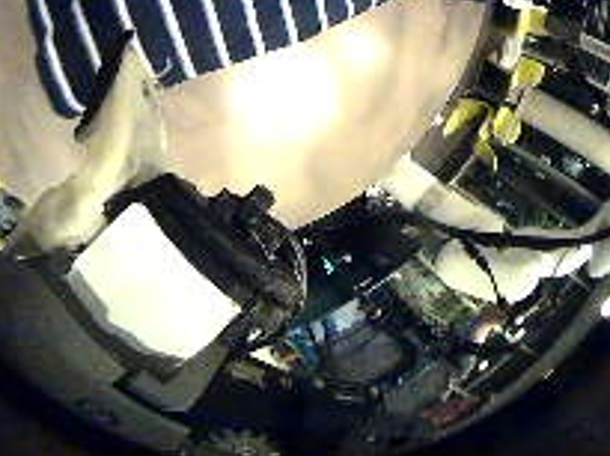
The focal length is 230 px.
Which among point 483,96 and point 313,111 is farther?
point 483,96

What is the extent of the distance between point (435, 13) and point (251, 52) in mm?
277

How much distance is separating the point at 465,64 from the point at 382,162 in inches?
10.93

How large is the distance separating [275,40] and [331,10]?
59 mm

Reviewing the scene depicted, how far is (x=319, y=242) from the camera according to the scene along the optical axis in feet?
1.89

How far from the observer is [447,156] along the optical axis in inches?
129.35

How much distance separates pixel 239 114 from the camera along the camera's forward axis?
7.07 inches

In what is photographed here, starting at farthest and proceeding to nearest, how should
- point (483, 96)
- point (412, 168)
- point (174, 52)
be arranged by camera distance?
1. point (483, 96)
2. point (412, 168)
3. point (174, 52)

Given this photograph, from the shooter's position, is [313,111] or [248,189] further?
[248,189]

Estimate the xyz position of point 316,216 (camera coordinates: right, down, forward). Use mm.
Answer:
(20, -20, 416)

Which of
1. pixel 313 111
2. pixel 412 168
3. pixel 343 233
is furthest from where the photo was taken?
pixel 343 233

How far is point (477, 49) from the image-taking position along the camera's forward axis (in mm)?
1681

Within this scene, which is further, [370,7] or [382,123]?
[382,123]

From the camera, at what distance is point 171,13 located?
81 mm

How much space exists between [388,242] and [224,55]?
566mm

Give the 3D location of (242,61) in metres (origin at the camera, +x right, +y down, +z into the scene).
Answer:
(-0.048, -0.118, 0.133)

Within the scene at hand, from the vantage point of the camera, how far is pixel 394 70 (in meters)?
0.23

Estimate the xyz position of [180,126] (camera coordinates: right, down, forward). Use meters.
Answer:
(-0.106, -0.072, 0.164)

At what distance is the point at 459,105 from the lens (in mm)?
2246

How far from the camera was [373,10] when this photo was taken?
14.5 centimetres

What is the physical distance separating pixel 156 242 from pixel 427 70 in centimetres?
45.9

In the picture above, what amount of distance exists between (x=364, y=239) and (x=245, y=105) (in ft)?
1.64

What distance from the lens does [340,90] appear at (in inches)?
8.37
